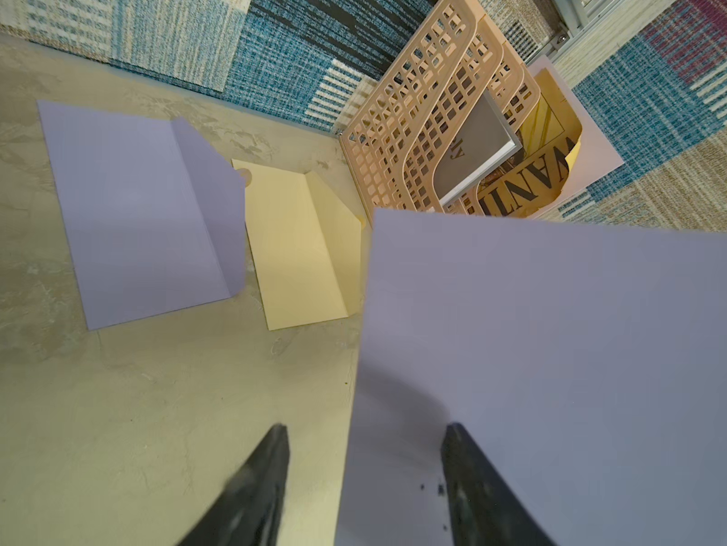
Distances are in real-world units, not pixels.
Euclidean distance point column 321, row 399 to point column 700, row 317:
30.3 cm
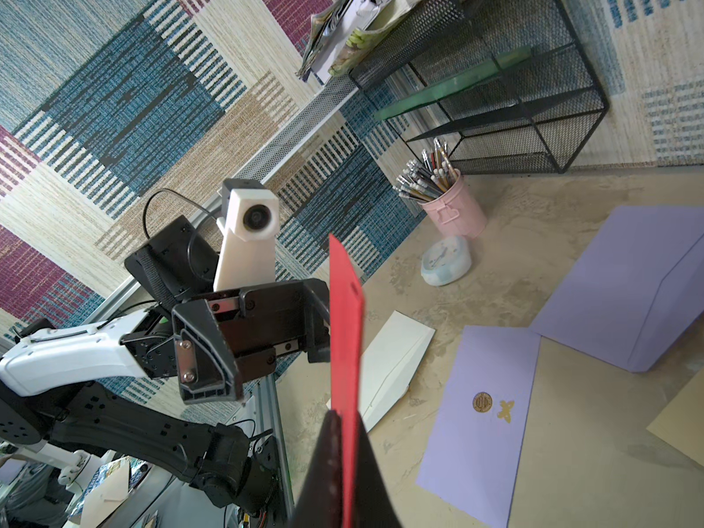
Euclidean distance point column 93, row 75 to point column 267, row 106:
33.0 cm
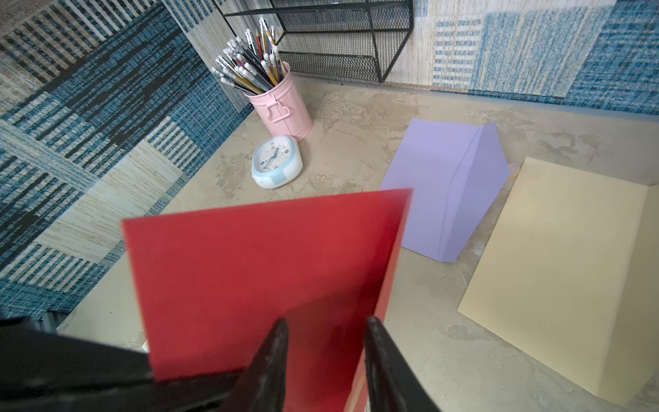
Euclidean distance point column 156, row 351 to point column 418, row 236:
29.6 cm
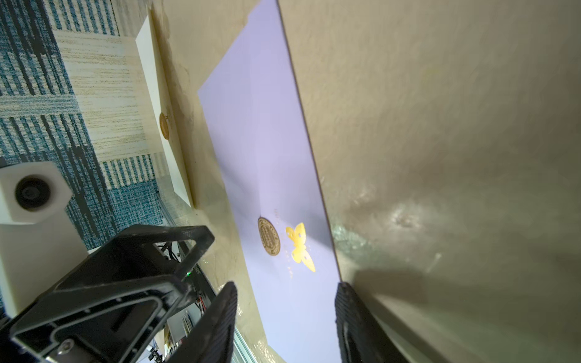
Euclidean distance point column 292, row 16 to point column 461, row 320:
11.5 cm
